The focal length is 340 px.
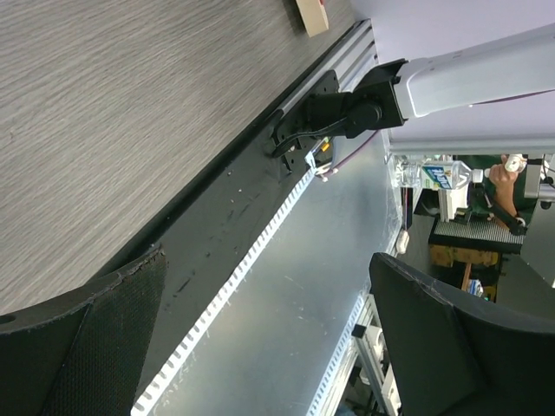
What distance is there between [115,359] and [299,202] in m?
0.438

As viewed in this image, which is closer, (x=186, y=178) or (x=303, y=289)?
(x=186, y=178)

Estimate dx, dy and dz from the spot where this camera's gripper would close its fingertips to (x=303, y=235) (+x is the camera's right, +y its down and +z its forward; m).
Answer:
(0.044, 0.022, 0.397)

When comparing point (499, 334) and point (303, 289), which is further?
point (303, 289)

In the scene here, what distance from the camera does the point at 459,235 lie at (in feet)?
14.968

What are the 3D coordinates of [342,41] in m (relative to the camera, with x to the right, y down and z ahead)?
(0.116, -0.304, 0.610)

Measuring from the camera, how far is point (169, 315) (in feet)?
1.132

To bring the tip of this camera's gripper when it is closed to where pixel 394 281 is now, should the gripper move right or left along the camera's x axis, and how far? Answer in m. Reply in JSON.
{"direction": "right", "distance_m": 0.044}

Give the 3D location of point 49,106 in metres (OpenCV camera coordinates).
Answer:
(-0.166, -0.075, 0.244)

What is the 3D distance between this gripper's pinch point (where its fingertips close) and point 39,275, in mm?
202

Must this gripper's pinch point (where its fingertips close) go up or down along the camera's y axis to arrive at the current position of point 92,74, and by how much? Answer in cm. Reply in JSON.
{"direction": "up", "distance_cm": 12.5}

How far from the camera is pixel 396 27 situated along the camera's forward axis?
2.197 ft

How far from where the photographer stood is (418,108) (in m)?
0.405

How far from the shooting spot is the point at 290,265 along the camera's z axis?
0.521m

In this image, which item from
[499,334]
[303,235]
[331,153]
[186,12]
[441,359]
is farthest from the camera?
[331,153]

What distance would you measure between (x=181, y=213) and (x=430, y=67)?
32.1 cm

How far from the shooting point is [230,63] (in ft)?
1.263

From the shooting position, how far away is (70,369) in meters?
0.076

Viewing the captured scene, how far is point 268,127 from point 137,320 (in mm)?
366

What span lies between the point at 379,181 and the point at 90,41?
0.668 m

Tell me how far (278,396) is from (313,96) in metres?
0.465

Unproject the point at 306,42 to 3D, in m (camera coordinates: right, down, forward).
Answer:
(0.042, -0.252, 0.508)

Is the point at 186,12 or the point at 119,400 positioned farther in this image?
the point at 186,12

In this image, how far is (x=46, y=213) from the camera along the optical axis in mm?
248

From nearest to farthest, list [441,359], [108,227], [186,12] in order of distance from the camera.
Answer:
[441,359] → [108,227] → [186,12]

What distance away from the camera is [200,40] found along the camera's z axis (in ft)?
1.145

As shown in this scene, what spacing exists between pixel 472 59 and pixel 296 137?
0.225 m
